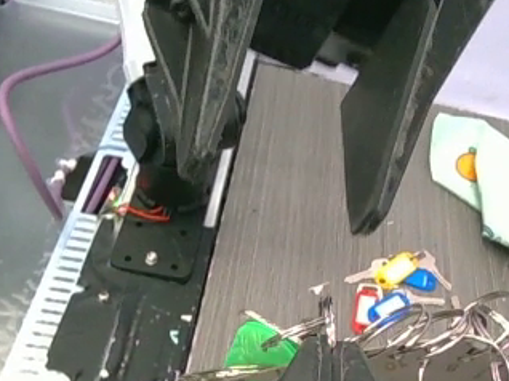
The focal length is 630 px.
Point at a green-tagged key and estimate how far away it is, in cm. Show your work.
Pixel: (250, 335)
Opposite edges: (259, 322), (261, 365)
Span in pixels = √((261 − 259)² + (365 − 322)²) = 43 px
Physical span ≈ 1.2 cm
Distance from the camera = focal length × physical span ÷ span in pixels = 630 × 1.2 ÷ 43 = 17.6 cm
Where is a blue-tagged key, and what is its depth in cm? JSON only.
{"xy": [421, 279], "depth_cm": 61.6}
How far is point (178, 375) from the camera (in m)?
0.50
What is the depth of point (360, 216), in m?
0.18
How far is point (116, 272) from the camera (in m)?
0.54
